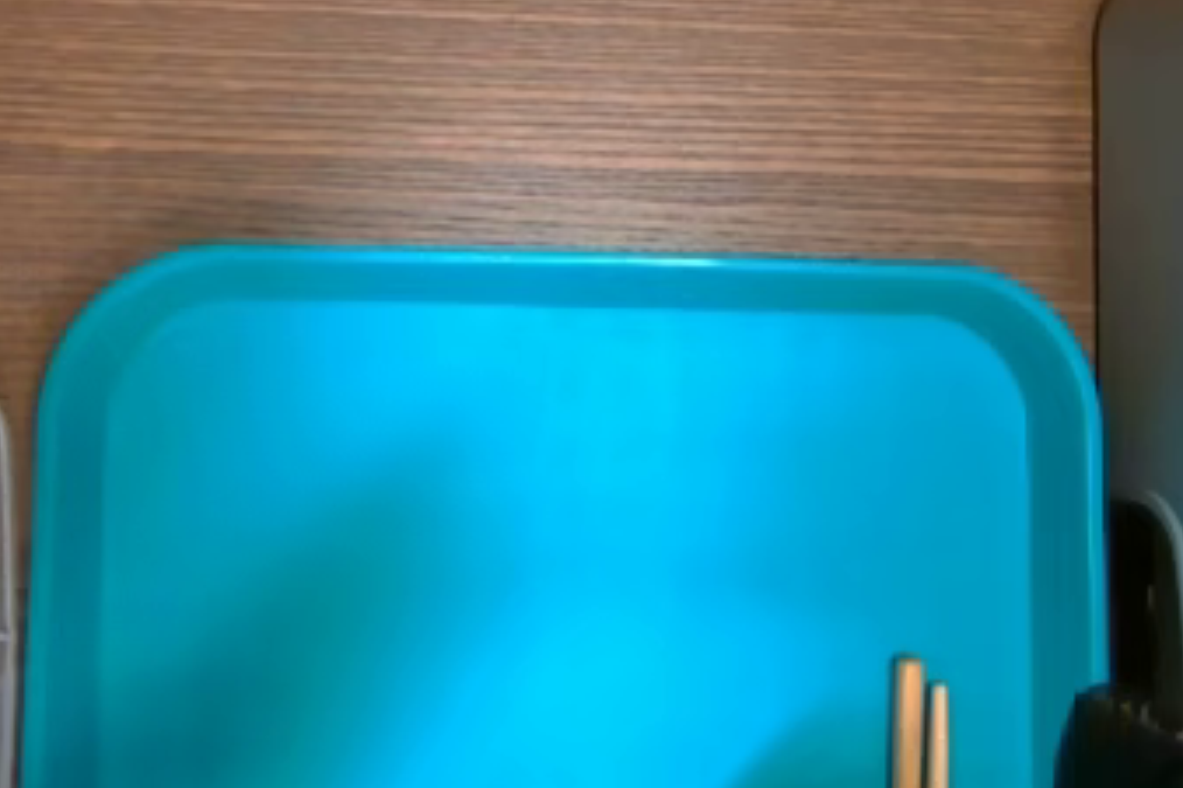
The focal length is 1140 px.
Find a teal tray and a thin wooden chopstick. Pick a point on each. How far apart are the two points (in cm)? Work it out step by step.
Teal tray: pixel (509, 520), depth ~ 32.1 cm
Thin wooden chopstick: pixel (908, 726), depth ~ 33.0 cm
Gap in the image plane ~ 13.2 cm
Depth gap = 33.0 - 32.1 = 0.9 cm
Distance = sqrt(gap in the image plane**2 + depth gap**2) = sqrt(13.2**2 + 0.9**2) = 13.2 cm
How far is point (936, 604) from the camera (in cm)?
33.9
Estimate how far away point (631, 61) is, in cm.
34.0
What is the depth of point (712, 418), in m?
0.333
